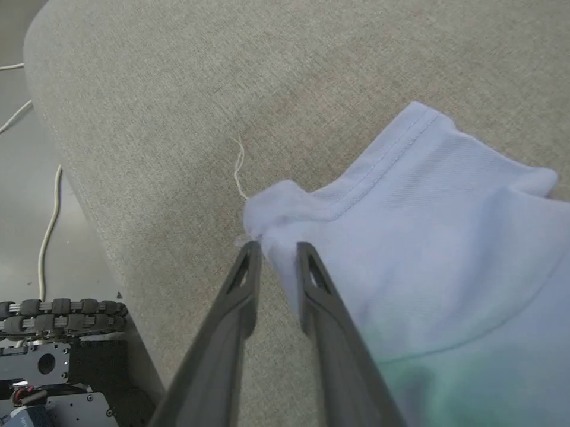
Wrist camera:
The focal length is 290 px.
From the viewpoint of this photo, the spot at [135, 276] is 19 cm away.
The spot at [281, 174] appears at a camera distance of 18 cm.
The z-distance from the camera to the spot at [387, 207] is 15 cm.
